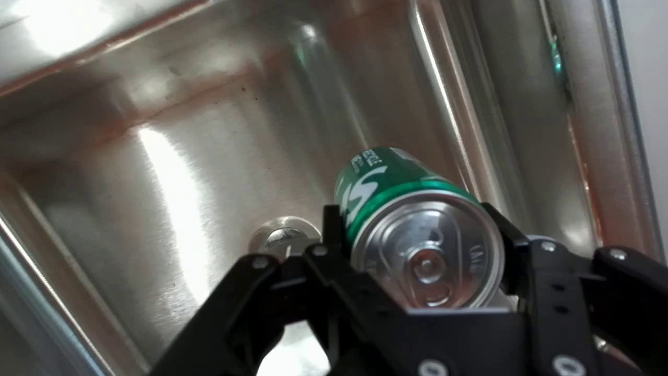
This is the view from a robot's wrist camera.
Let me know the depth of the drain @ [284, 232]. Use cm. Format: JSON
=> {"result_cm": 30.6}
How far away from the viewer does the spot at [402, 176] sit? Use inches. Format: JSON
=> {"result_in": 5.9}
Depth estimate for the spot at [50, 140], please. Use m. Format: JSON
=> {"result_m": 0.259}
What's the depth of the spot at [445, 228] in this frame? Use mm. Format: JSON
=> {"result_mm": 138}
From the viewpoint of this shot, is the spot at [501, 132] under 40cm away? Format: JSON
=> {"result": true}
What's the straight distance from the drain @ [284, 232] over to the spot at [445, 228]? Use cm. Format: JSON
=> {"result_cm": 18.7}
